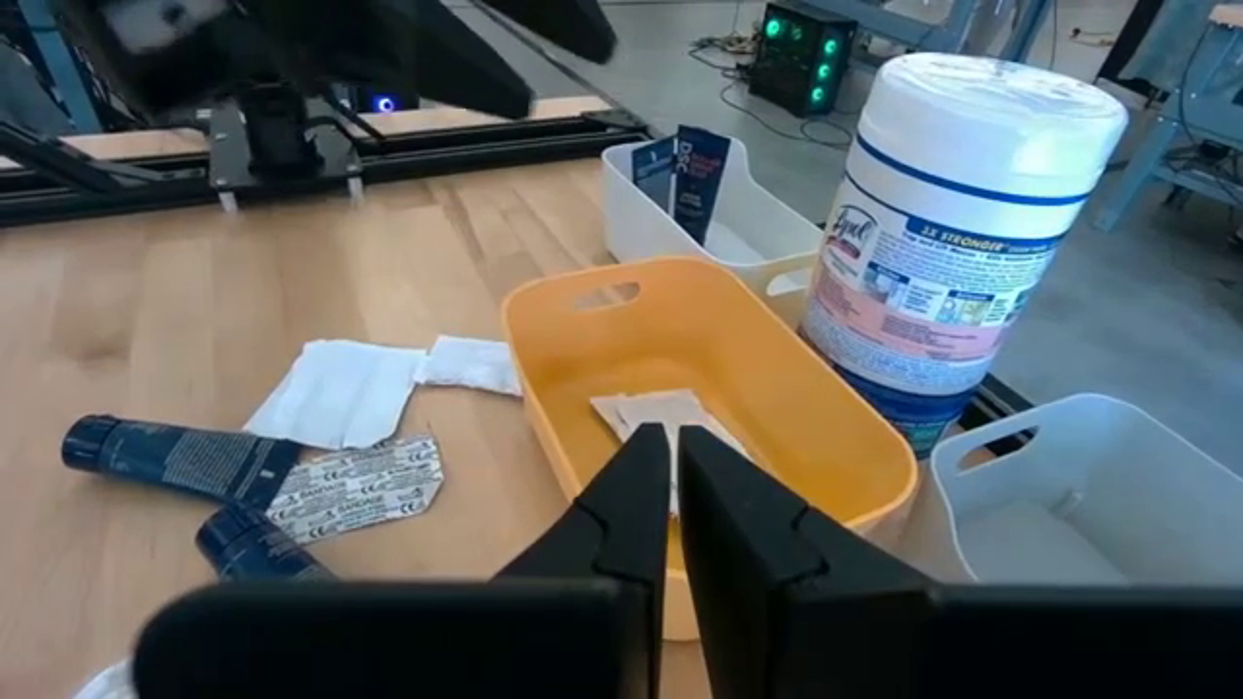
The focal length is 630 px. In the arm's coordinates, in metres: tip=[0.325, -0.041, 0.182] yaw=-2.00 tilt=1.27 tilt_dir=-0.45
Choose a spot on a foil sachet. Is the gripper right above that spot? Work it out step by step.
Foil sachet: pixel (352, 488)
Going straight down, the gripper lands: below the image
Error right in the image ≈ -0.142 m
Error up in the image ≈ 0.143 m
Image right, in the arm's axes = (cos(yaw), sin(yaw)) = (cos(-2.00), sin(-2.00)) = (-0.416, -0.909)
Image up, in the arm's axes = (-sin(yaw), cos(yaw)) = (0.909, -0.416)
Move = error right * image right + error up * image up = -0.142 * (-0.416, -0.909) + 0.143 * (0.909, -0.416) = (0.189, 0.070) m
Target = tip + move = (0.325, -0.041) + (0.189, 0.070) = (0.514, 0.029) m
Length of the move = sqrt(0.189^2 + 0.070^2) = 0.202 m
Lined up (within 0.02 m)? 0.202 >= 0.02, so no
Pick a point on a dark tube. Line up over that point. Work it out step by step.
Dark tube: pixel (698, 164)
Going straight down, the gripper lands: below the image
Error right in the image ≈ 0.058 m
Error up in the image ≈ 0.411 m
Image right, in the arm's axes = (cos(yaw), sin(yaw)) = (cos(-2.00), sin(-2.00)) = (-0.416, -0.909)
Image up, in the arm's axes = (-sin(yaw), cos(yaw)) = (0.909, -0.416)
Move = error right * image right + error up * image up = 0.058 * (-0.416, -0.909) + 0.411 * (0.909, -0.416) = (0.349, -0.224) m
Target = tip + move = (0.325, -0.041) + (0.349, -0.224) = (0.674, -0.265) m
Length of the move = sqrt(0.349^2 + (-0.224)^2) = 0.415 m
Already lined up (within 0.02 m)? 0.415 >= 0.02, so no
